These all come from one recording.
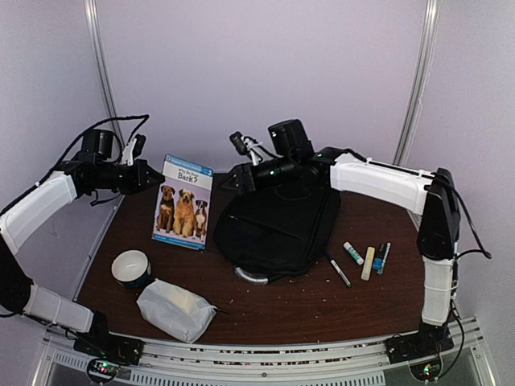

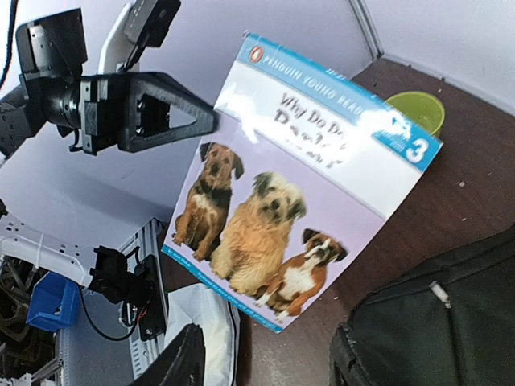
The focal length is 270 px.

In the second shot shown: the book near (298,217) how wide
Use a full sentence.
The book near (298,217) is roughly 6 inches across.

